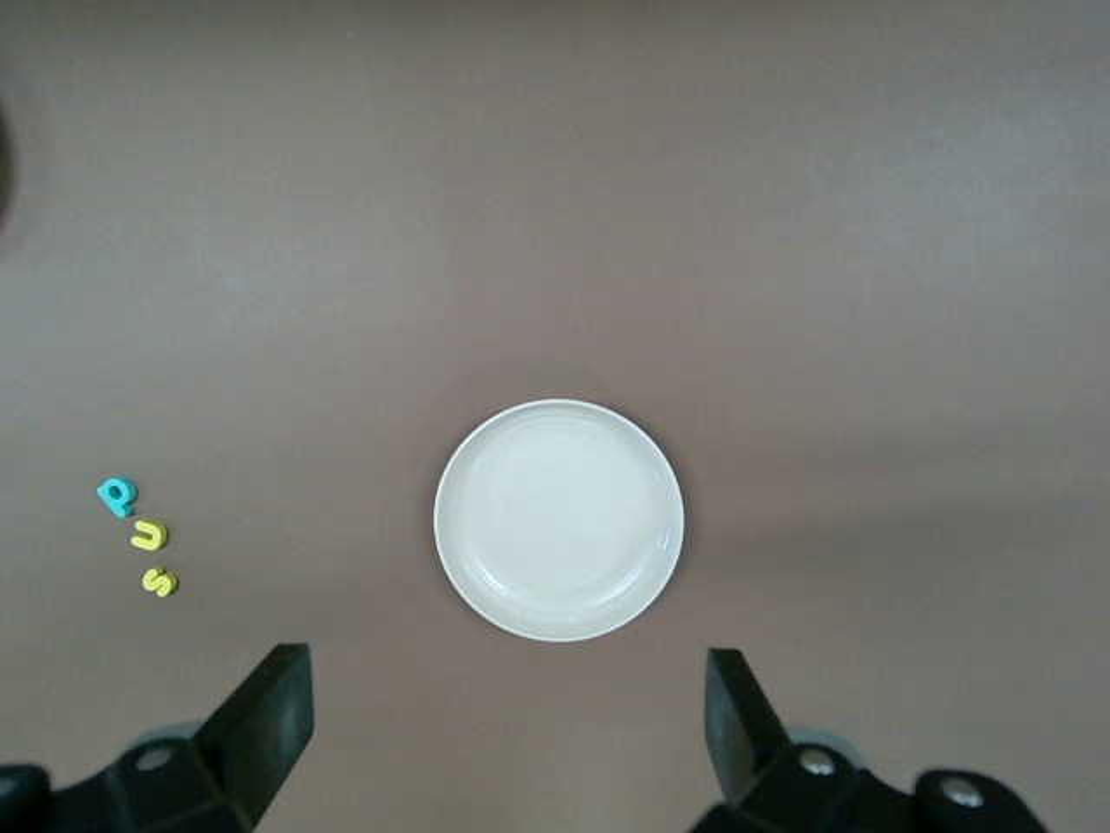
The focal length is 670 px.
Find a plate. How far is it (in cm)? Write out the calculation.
Position in the image: (561, 521)
Opposite edges: (434, 520), (682, 520)
Size in the image = 682 - 434 = 248 px
Physical size: about 19.7 cm
Distance from the camera = focal length * physical size / size in the image = 670 * 19.7 / 248 = 53.2 cm
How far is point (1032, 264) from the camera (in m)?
0.512
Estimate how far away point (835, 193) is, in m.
0.511
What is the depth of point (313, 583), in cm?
57.1
